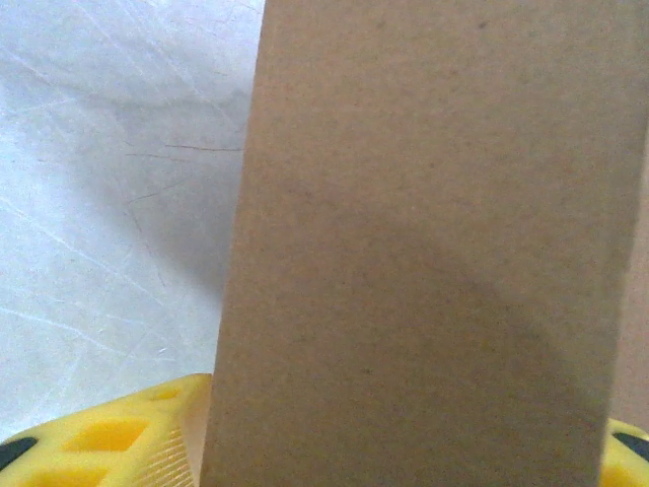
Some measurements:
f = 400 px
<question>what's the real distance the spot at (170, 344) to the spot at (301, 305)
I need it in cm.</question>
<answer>8.3 centimeters</answer>
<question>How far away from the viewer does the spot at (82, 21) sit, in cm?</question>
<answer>9.9 centimeters</answer>
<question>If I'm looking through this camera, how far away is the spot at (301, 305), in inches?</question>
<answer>2.2 inches</answer>
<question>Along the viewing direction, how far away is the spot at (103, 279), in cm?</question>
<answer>10.9 centimeters</answer>
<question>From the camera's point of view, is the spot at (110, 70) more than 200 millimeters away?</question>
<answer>No</answer>
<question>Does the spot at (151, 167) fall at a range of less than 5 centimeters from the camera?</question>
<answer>No</answer>
